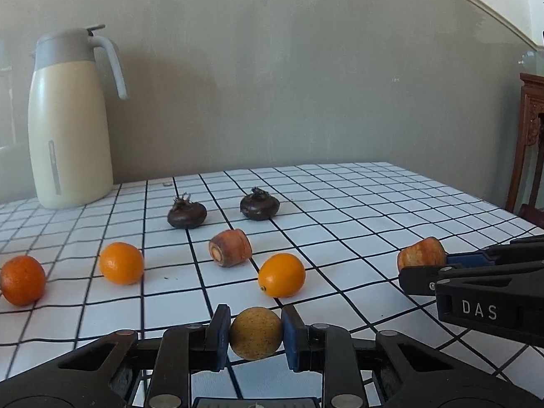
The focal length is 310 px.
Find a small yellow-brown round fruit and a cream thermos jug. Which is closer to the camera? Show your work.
Small yellow-brown round fruit: pixel (256, 333), depth: about 12.4 cm
Cream thermos jug: pixel (70, 126), depth: about 35.8 cm
Comparison: 12.4 < 35.8
Closer: small yellow-brown round fruit
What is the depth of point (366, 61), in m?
0.582
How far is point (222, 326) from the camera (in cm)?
11.3
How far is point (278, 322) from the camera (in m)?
0.128
